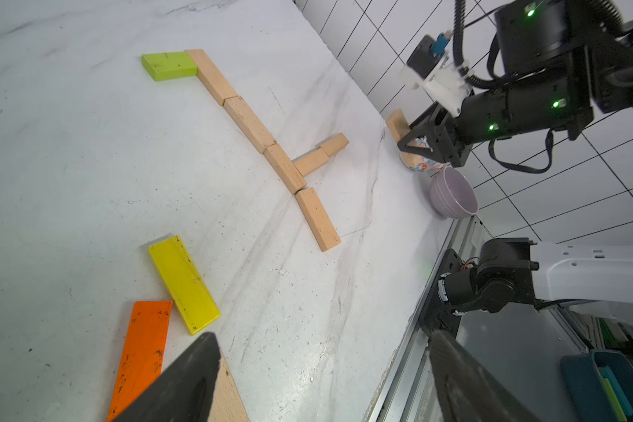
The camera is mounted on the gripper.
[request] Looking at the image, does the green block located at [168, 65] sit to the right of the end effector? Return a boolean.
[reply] false
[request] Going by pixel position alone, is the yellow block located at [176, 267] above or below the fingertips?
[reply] above
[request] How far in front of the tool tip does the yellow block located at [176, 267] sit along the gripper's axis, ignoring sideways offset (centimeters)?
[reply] 12.4 cm
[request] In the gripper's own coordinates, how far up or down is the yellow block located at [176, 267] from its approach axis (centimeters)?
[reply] down: 7.1 cm
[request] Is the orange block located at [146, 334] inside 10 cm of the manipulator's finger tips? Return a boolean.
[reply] false
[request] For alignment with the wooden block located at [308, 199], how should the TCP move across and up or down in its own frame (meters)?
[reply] left: 0.015 m, then down: 0.071 m
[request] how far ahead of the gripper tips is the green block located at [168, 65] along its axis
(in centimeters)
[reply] 31.4 cm
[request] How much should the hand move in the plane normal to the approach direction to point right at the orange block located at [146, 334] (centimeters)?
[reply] left: 14.4 cm, then down: 9.7 cm
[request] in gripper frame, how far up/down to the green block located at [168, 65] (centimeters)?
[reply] up: 9.3 cm
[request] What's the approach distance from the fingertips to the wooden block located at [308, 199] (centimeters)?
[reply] 26.3 cm
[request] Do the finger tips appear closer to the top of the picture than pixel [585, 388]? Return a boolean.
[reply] true
